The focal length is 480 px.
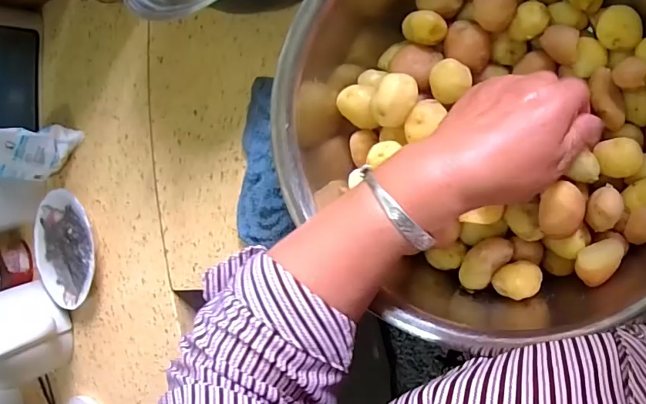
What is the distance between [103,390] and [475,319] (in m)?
0.60

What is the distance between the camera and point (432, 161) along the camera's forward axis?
0.848 feet

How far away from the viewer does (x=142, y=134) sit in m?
0.59

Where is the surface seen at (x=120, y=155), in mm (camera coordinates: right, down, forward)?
(-281, -73, 611)

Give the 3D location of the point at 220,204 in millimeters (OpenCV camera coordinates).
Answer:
(-116, -1, 530)

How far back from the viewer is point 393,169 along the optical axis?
266 millimetres

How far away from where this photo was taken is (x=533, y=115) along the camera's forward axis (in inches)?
10.09

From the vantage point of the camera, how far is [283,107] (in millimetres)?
359

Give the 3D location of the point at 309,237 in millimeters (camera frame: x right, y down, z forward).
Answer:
(-8, 20, 272)

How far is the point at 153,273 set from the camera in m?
0.58

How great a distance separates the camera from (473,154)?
0.832 ft

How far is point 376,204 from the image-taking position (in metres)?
0.26

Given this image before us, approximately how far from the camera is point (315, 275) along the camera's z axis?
0.844ft
